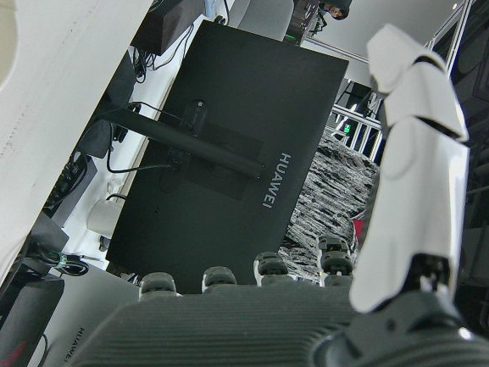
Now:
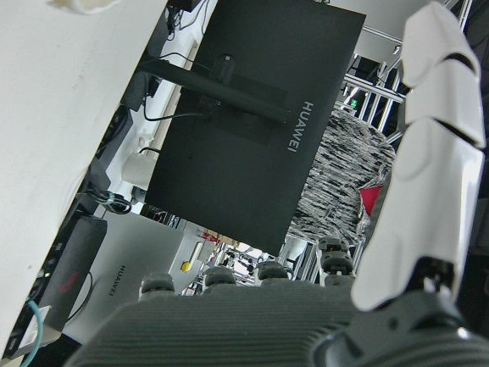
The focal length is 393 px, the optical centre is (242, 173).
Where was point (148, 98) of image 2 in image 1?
[116, 143]
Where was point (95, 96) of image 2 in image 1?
[31, 161]
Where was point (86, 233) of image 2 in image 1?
[35, 299]
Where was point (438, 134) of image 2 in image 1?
moved
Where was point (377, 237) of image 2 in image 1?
on the gripper
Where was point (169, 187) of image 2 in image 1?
[132, 244]
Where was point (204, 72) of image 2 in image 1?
[173, 121]
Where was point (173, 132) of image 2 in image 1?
[137, 186]
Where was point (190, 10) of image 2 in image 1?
[160, 53]
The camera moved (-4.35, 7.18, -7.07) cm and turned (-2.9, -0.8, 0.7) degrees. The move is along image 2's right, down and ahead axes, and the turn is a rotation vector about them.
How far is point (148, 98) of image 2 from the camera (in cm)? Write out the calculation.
Same point in image 1: (116, 143)
Lens distortion: small
Corrected for the turn = (116, 143) rotated by (2.9, 0.8, -0.7) degrees = (121, 125)
Shift in x = 121 - 148 = -27 px
Pixels from centre = 121 - 242 = -121 px
Depth = (focal length × move right - pixels from centre × move ahead) / shift = (393 × (-4.35) - (-121) × (-7.07)) / (-27) = (-1709.55 - 855.47) / (-27) = -2565.02 / (-27) = 95.0 cm
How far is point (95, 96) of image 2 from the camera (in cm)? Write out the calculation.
Same point in image 1: (31, 161)
Lens distortion: small
Corrected for the turn = (31, 161) rotated by (2.9, 0.8, -0.7) degrees = (37, 144)
Shift in x = 37 - 95 = -58 px
Pixels from centre = 37 - 242 = -205 px
Depth = (focal length × move right - pixels from centre × move ahead) / shift = (393 × (-4.35) - (-205) × (-7.07)) / (-58) = (-1709.55 - 1449.35) / (-58) = -3158.9 / (-58) = 54.5 cm
